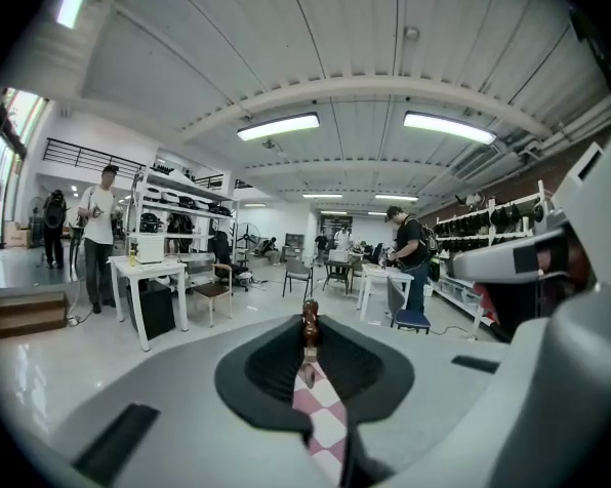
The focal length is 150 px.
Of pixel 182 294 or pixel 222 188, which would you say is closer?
pixel 182 294

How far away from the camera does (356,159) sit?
291.9 centimetres

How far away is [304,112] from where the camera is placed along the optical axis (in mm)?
1737

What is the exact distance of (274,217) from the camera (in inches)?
204.00

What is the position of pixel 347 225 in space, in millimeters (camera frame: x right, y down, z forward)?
(1285, -590, 4682)

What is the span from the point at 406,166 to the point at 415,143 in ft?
2.336

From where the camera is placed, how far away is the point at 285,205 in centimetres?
504.0

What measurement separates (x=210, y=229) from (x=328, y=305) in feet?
15.434

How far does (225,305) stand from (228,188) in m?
2.592

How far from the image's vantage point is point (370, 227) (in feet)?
14.855

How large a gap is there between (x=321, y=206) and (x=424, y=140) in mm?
3329

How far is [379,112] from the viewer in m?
1.535

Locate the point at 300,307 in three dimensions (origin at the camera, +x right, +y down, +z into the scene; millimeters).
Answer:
(-80, 1050, 2479)

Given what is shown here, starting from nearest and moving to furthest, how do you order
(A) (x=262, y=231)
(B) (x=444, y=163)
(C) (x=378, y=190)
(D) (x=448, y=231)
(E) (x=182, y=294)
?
(E) (x=182, y=294) < (B) (x=444, y=163) < (D) (x=448, y=231) < (C) (x=378, y=190) < (A) (x=262, y=231)

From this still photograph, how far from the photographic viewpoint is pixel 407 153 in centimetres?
233.2

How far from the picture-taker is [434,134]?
64.46 inches

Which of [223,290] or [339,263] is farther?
[339,263]
